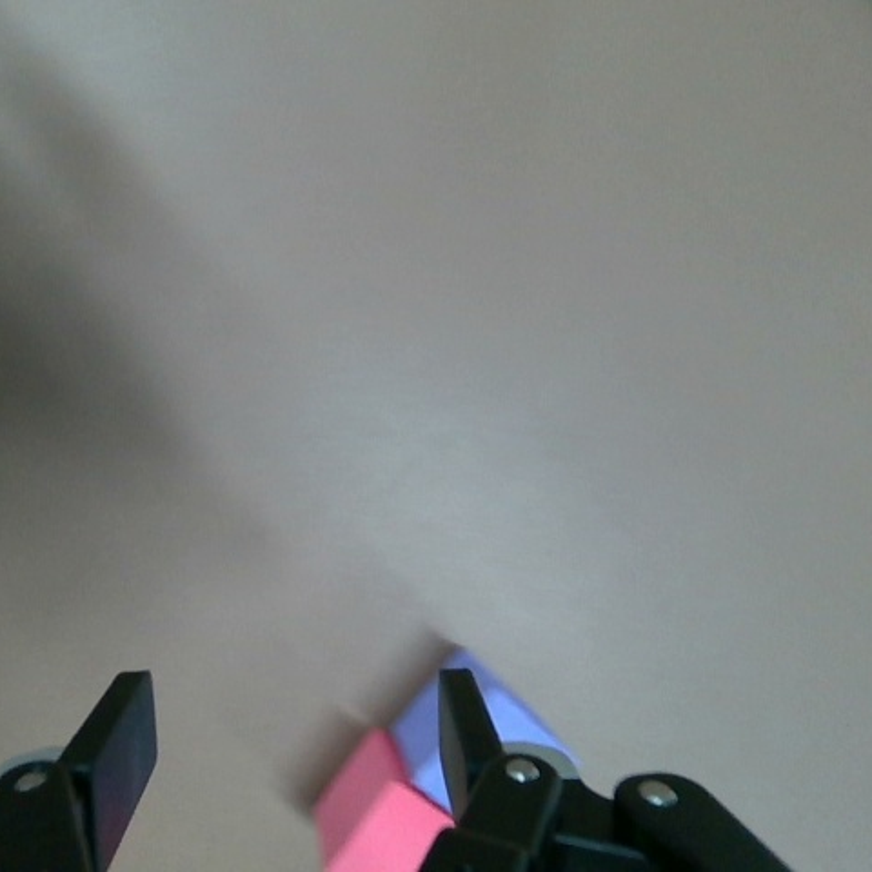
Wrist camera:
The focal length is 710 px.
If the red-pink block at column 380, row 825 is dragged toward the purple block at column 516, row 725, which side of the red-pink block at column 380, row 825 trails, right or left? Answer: left
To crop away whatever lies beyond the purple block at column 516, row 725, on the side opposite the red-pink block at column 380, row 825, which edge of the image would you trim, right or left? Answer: right
